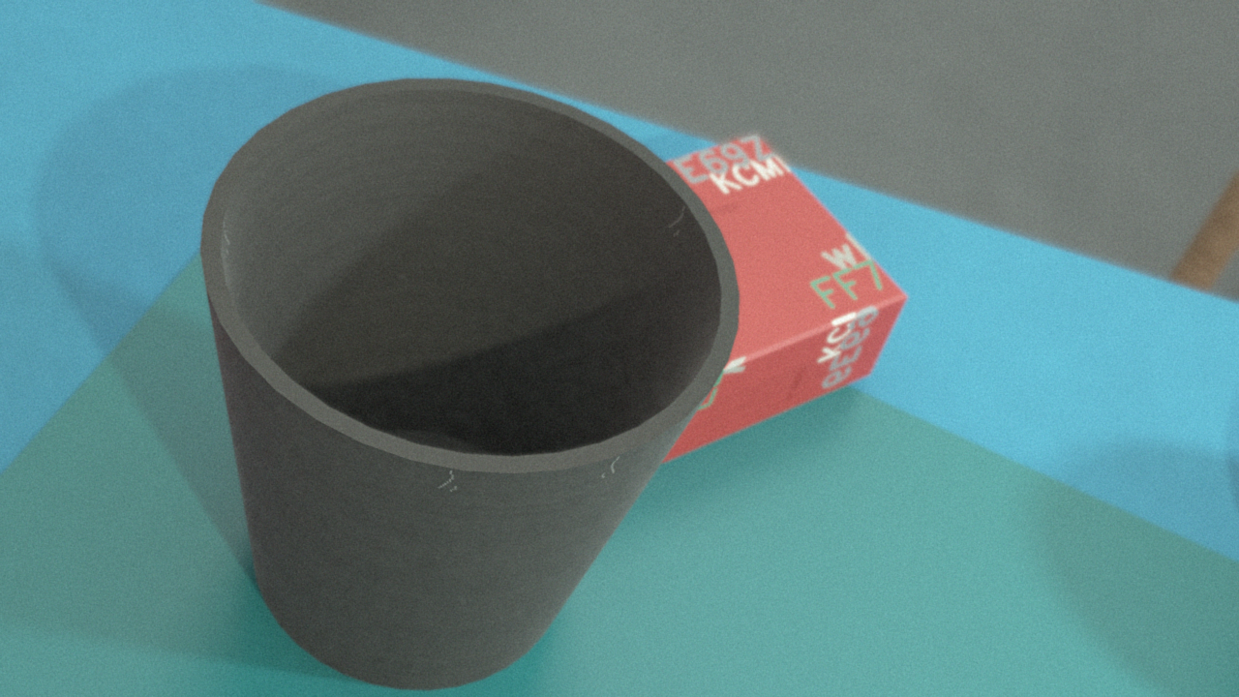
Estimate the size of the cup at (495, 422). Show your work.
Actual size ~ 9.9 cm
Edge pixels: (435, 78), (534, 644)
Size in pixels = sqrt((534 - 435)**2 + (644 - 78)**2) = 575 px
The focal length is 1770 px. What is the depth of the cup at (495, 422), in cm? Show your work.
Depth = focal length * actual size / size in pixels = 1770 * 9.9 / 575 = 30.5 cm
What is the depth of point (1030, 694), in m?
0.336
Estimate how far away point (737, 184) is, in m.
0.375
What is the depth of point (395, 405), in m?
0.336
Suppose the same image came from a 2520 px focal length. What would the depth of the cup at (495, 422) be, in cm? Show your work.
Depth = focal length * actual size / size in pixels = 2520 * 9.9 / 575 = 43.4 cm
